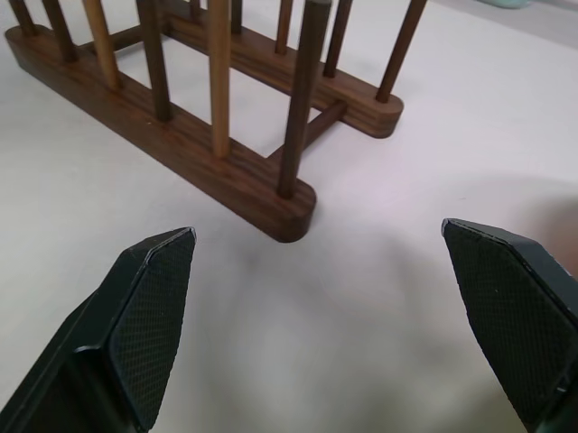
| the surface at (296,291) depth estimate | 5.7 in |
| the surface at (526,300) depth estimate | 2.7 in |
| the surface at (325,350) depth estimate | 5.1 in |
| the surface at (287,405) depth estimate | 4.6 in |
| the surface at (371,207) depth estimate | 7.0 in |
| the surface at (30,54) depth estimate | 8.0 in |
